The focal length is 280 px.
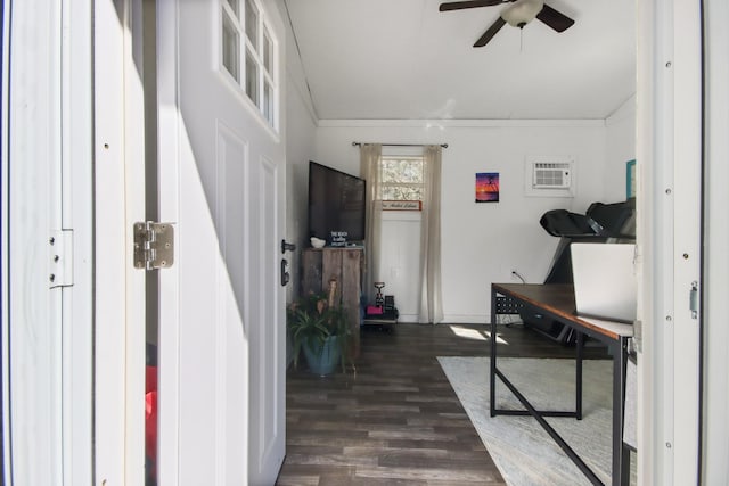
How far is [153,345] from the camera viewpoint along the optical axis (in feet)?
2.43

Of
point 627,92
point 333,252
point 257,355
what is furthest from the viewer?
point 627,92

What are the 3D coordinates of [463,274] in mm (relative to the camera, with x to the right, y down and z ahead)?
(1329, 430, 3799)

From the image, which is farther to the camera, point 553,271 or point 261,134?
point 553,271

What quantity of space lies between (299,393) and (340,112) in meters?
3.16

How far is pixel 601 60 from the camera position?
272cm

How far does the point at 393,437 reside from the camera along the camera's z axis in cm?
156

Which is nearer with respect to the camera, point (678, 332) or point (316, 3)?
point (678, 332)

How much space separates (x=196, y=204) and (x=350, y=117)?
340 cm

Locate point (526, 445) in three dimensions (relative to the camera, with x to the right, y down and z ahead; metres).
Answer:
(0.87, 1.08, 1.51)

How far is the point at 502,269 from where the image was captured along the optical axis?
3805 millimetres

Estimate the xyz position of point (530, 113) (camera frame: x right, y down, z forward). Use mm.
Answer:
(2135, -1673, 3627)

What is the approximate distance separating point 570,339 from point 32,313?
12.3 feet

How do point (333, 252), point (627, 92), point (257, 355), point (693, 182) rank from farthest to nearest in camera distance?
point (627, 92) > point (333, 252) > point (257, 355) > point (693, 182)

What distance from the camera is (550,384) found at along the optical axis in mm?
2145

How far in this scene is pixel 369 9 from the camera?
2.12 metres

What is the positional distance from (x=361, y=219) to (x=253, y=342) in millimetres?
2483

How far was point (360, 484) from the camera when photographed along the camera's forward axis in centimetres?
127

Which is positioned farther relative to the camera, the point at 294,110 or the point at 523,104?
the point at 523,104

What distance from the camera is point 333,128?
375 centimetres

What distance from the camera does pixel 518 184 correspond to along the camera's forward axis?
3779 millimetres

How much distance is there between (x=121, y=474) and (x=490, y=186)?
407 cm

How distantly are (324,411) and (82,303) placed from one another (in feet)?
5.39
